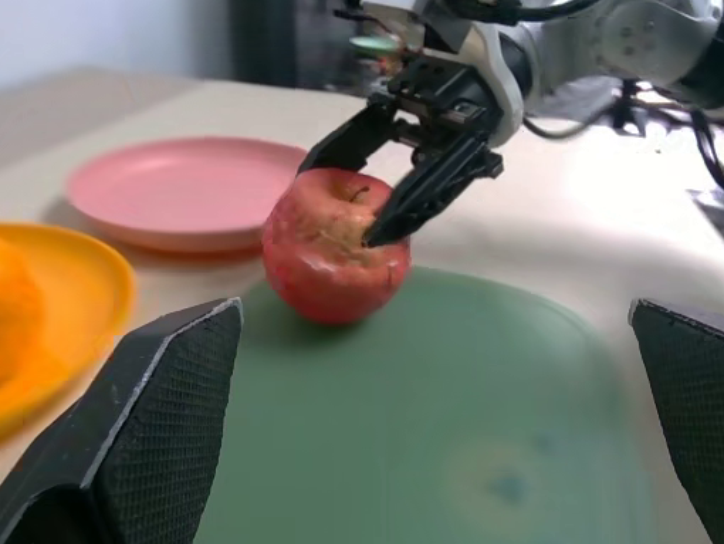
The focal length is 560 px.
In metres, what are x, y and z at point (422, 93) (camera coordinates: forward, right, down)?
(0.290, 0.032, -0.093)

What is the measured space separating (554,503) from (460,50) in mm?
213

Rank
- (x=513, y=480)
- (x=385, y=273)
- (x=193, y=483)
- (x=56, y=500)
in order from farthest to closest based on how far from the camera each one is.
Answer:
(x=385, y=273), (x=513, y=480), (x=193, y=483), (x=56, y=500)

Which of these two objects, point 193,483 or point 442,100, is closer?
point 193,483

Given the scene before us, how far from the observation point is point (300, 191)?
274 millimetres

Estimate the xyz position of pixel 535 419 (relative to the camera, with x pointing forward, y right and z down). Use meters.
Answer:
(0.246, 0.077, 0.066)

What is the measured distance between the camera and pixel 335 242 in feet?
0.852

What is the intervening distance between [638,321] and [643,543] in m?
0.143

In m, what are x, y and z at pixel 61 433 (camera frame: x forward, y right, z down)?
(0.062, -0.033, 0.018)

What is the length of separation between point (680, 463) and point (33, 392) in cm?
22.8

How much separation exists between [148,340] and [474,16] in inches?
8.75

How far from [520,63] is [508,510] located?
0.760ft

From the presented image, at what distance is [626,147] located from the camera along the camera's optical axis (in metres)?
0.659

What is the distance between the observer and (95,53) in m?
0.825

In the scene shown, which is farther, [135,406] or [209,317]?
[209,317]

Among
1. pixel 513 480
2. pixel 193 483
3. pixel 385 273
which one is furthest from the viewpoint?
pixel 385 273

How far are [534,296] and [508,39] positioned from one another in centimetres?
14.9

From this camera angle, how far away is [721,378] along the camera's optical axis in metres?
0.073

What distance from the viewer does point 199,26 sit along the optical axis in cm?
107.2

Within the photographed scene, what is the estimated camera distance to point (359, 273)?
26.2 centimetres

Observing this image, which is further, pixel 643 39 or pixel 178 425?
pixel 643 39

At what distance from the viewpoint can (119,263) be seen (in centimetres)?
31.3

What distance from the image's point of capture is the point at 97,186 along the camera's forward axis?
41.5 cm
